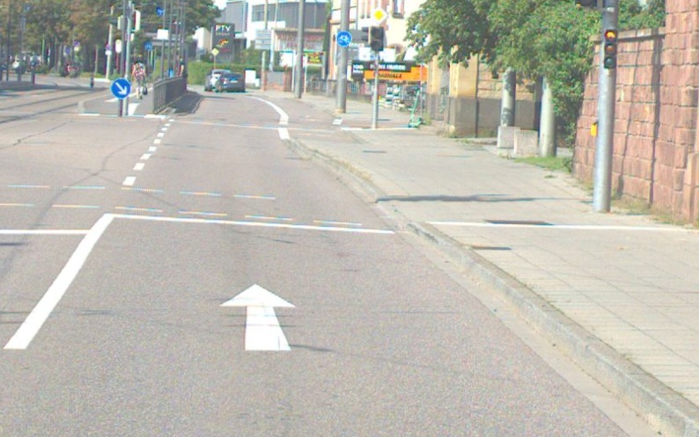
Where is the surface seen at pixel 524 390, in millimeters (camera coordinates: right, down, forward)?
(855, 837, 14811)

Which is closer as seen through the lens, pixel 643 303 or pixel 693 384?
pixel 693 384

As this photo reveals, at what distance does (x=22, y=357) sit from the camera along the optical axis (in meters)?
16.1

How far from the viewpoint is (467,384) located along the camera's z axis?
595 inches

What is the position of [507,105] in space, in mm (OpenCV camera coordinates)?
(4106, -2942, 78497)

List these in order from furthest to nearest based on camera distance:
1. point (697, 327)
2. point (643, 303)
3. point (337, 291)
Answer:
point (337, 291) > point (643, 303) > point (697, 327)

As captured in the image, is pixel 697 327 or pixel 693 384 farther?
pixel 697 327

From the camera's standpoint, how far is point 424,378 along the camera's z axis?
1528 cm

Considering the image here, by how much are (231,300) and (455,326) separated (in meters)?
2.15

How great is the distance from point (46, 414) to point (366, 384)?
2.10 metres

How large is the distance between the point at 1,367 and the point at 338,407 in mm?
2434

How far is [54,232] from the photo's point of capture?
26.2 m

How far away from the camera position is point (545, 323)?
18.8 m

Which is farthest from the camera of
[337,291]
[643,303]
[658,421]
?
[337,291]

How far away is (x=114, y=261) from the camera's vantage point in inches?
920

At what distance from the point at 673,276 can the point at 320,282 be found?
8.37ft

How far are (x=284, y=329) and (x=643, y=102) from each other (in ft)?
67.9

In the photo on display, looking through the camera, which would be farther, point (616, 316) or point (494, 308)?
point (494, 308)

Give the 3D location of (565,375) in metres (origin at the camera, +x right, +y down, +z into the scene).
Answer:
(1.12, 0.80, 15.65)

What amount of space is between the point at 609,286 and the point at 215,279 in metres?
3.17

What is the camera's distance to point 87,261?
23155 mm

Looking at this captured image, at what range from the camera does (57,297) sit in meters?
19.9

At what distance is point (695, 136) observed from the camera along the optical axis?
33379 millimetres
